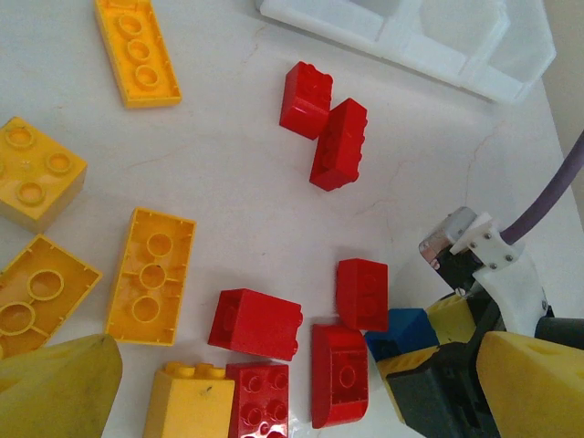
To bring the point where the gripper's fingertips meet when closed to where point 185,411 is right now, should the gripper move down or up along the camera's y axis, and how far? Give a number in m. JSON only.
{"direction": "down", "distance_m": 0.053}

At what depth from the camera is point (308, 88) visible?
0.259 metres

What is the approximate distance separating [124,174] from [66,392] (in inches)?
5.68

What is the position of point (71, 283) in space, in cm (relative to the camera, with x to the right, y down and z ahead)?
(-9.7, 2.9, 15.6)

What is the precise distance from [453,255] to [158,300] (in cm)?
15.6

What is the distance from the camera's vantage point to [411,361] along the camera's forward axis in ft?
0.732

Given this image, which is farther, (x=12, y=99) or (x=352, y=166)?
(x=352, y=166)

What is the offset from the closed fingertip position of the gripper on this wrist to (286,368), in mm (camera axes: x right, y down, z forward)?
(-5, 52, 113)

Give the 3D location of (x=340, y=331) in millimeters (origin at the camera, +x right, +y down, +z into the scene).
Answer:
(32, 75, 236)

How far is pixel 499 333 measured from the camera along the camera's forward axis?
0.085m

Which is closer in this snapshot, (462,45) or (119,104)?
(119,104)

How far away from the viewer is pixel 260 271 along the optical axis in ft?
0.761

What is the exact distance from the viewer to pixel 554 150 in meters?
0.557

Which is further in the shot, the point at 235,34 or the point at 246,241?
the point at 235,34

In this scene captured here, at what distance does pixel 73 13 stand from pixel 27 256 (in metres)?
0.142

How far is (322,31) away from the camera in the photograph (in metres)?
0.273

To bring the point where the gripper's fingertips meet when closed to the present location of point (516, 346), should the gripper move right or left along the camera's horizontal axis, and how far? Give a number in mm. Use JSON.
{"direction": "right", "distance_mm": 47}

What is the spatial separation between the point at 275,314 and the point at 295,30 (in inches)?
9.08

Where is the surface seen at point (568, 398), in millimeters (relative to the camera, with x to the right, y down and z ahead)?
(48, 31, 62)

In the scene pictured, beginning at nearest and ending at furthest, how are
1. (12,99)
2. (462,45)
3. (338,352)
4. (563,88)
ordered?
1. (12,99)
2. (338,352)
3. (462,45)
4. (563,88)

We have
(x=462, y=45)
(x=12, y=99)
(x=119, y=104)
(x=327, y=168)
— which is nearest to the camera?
(x=12, y=99)

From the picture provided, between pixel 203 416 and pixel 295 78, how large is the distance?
0.221 metres

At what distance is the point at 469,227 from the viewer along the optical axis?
0.194 metres

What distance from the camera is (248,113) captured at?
0.829ft

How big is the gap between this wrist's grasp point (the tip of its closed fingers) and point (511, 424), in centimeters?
5.1

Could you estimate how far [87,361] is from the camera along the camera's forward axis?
0.271 ft

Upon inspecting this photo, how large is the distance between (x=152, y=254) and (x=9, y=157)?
0.070 meters
